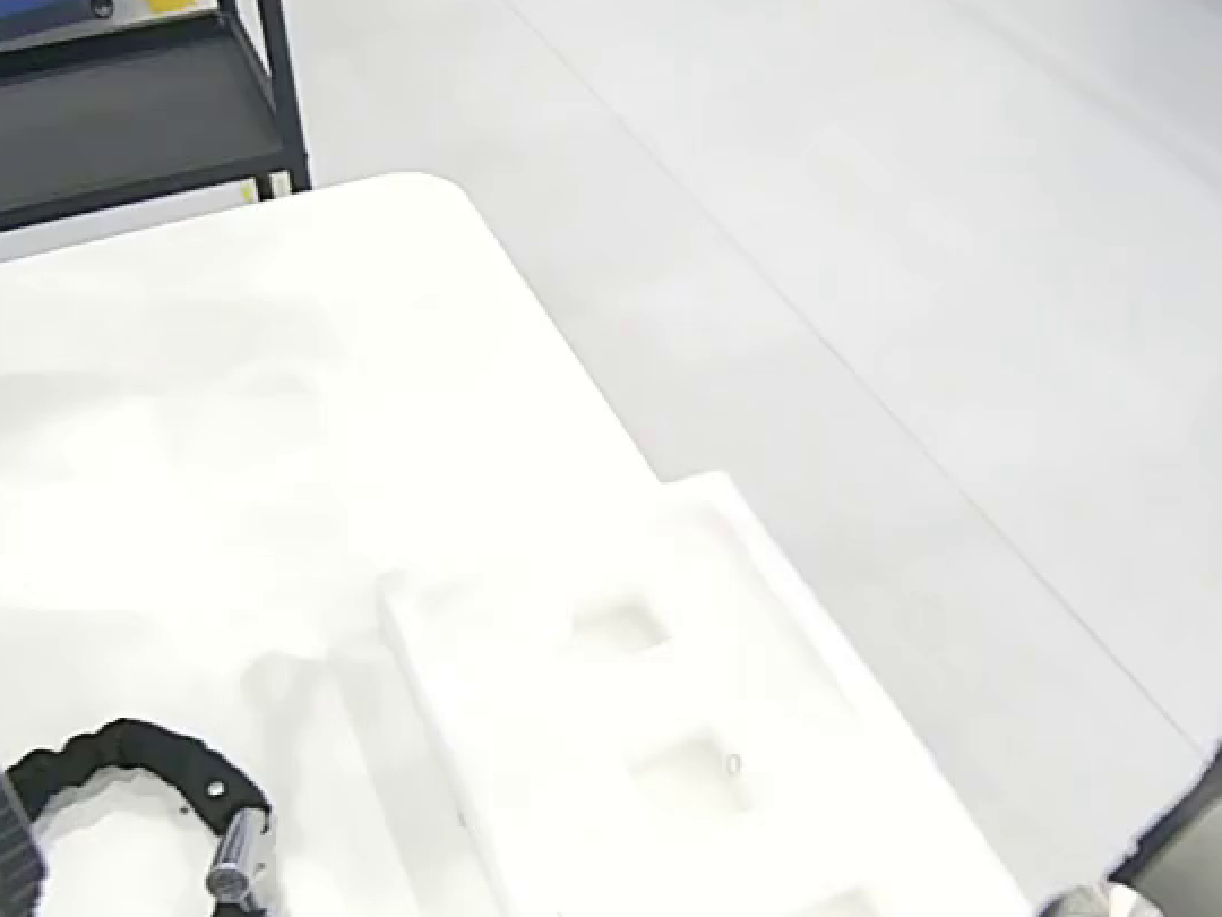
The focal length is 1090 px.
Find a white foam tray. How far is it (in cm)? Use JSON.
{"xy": [718, 834], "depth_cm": 48.0}
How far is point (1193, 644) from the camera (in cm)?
132.4
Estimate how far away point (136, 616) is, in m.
0.575
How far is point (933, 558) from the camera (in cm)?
140.1
